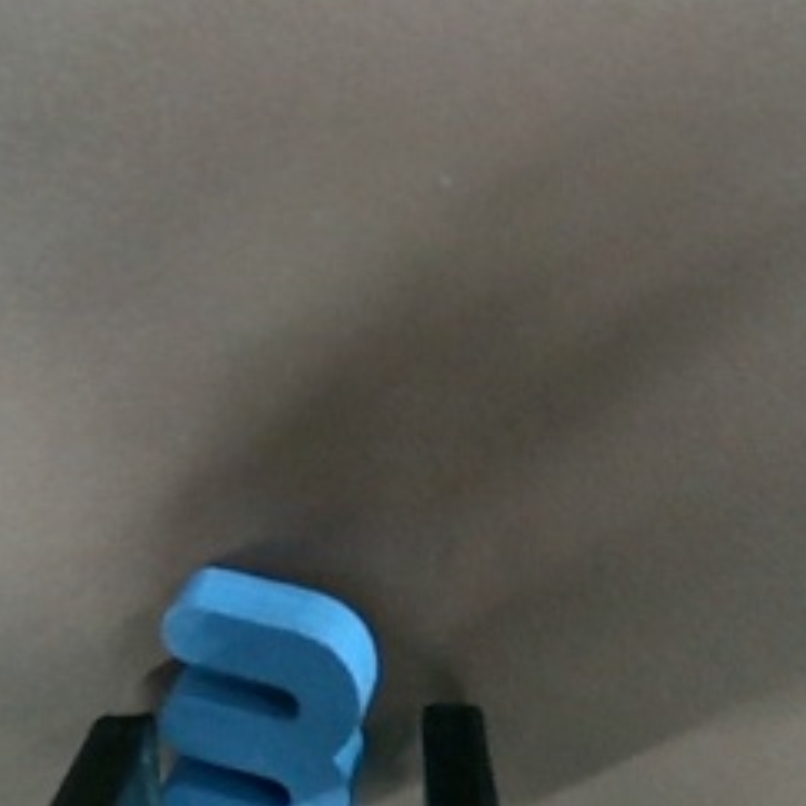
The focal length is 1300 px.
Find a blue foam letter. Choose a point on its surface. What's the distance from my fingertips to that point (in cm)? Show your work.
Where the fingertips would meet: at (292, 779), depth ~ 16.4 cm
Blue foam letter: at (264, 717), depth ~ 14.7 cm
Ahead = object depth - fingertip depth = 14.7 - 16.4 = -1.7 cm
Right of the fingertips ~ -0.2 cm
Down from the fingertips ~ -1.4 cm
Straight-line distance = sqrt(ahead**2 + right**2 + down**2) = sqrt((-1.7)**2 + (-0.2)**2 + (-1.4)**2) = 2.2 cm
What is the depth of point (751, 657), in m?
0.150
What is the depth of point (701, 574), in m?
0.146
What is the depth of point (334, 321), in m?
0.137
